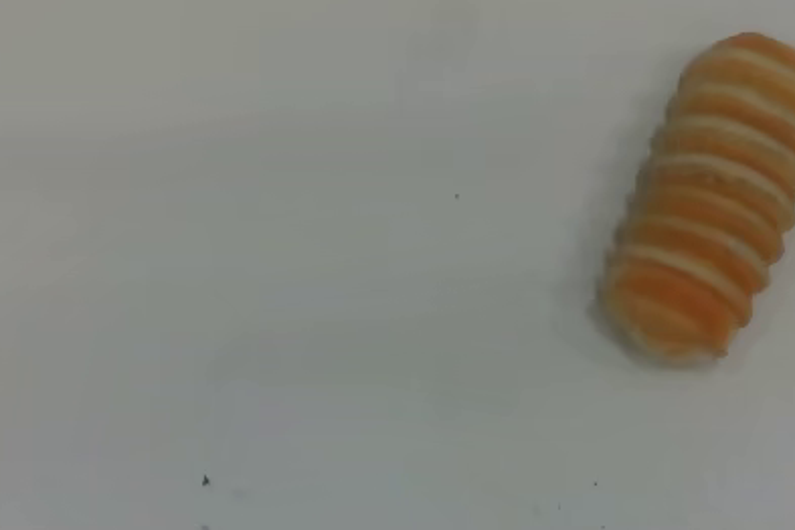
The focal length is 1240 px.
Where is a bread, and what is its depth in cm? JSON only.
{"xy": [723, 185], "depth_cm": 48.5}
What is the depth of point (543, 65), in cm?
55.5
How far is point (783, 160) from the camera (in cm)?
49.5
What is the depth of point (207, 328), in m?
0.518
